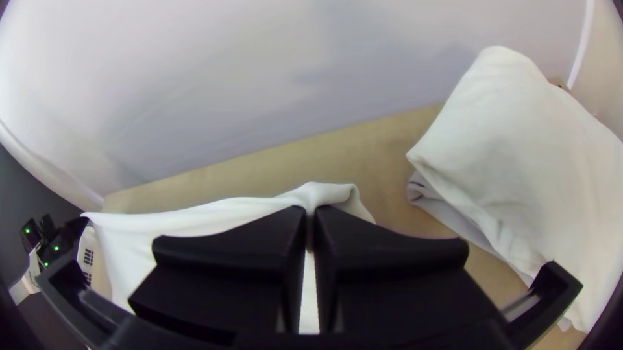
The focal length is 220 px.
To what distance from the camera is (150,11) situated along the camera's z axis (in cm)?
19.9

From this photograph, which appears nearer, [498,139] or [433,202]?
[498,139]

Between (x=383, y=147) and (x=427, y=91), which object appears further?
(x=427, y=91)

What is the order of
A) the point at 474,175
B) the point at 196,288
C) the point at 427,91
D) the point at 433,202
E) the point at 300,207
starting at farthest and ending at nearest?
the point at 427,91
the point at 433,202
the point at 474,175
the point at 300,207
the point at 196,288

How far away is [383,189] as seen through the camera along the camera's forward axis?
21.2 centimetres

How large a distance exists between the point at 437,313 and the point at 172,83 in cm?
40.2

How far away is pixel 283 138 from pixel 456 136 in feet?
1.043

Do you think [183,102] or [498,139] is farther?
[183,102]

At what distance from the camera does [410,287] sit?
0.036 meters

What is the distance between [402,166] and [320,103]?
18.3cm

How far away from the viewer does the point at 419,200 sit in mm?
183

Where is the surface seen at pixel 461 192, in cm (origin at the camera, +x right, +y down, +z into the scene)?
(10.9, 3.2, 13.5)

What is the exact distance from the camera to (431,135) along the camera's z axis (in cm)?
15.4

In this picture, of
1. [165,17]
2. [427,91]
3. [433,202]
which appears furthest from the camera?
[427,91]

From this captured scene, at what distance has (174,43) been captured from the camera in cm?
25.0

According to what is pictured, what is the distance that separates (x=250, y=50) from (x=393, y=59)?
0.661 feet

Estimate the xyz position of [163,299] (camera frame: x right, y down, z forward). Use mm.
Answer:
(-27, 28, 27)

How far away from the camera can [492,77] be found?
135 mm

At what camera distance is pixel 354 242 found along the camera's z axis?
2.00 inches

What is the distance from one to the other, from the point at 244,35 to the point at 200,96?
14.0 cm

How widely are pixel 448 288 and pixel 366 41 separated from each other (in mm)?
296

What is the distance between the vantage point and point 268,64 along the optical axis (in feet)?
0.974

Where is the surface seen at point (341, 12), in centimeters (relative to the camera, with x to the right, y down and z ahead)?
(3.6, -16.8, 23.7)
